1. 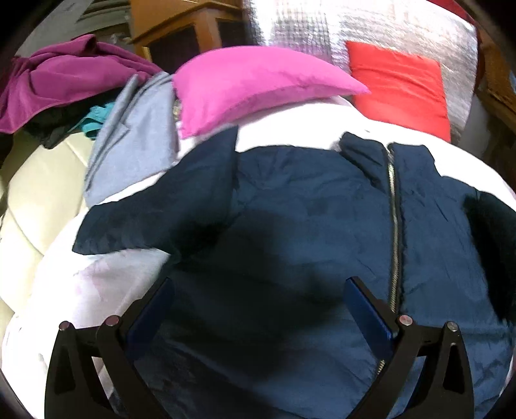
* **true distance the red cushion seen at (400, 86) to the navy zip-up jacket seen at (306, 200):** 60.6 cm
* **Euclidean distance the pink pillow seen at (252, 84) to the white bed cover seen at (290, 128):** 12.9 cm
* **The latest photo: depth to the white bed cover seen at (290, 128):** 37.1 cm
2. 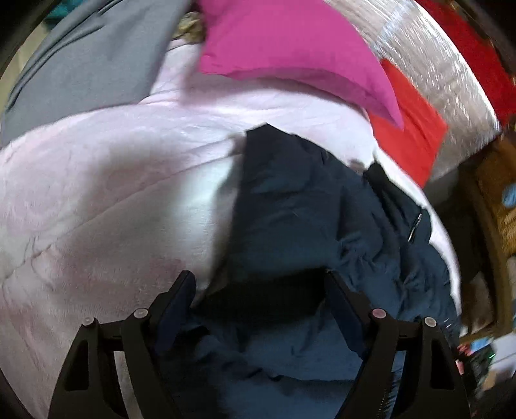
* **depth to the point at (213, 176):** 15.9 cm
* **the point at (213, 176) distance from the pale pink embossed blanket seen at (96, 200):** 10.0 cm
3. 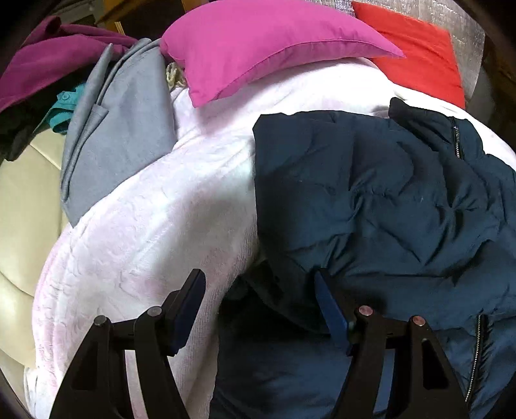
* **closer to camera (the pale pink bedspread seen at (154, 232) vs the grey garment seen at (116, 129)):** the pale pink bedspread
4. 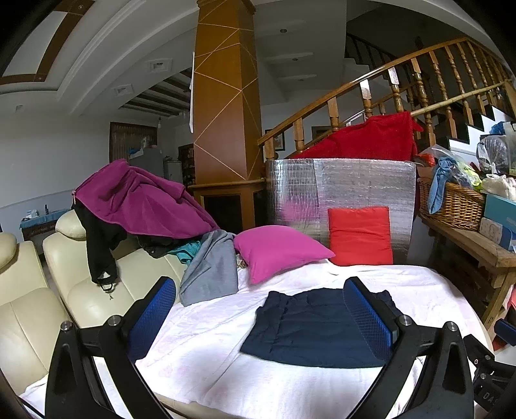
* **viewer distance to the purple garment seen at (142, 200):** 69.0 cm
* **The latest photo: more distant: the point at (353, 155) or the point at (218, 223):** the point at (218, 223)
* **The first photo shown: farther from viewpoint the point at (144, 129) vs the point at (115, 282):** the point at (144, 129)
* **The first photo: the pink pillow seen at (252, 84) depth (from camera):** 27.7 cm
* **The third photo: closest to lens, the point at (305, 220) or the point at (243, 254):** the point at (305, 220)
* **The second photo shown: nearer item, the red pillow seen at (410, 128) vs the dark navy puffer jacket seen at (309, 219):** the dark navy puffer jacket
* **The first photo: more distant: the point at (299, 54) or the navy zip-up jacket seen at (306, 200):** the point at (299, 54)
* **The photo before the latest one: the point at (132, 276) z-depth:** 16.3 cm
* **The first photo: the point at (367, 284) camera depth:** 16.2 cm
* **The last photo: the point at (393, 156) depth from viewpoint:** 98.1 cm
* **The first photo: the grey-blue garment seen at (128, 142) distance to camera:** 37.3 cm
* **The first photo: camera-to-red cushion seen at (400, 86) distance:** 40.5 cm
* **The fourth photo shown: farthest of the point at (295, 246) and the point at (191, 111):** the point at (191, 111)
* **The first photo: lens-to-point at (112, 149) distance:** 36.3 cm
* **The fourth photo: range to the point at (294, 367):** 40.7 cm
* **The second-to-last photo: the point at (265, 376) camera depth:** 9.3 cm
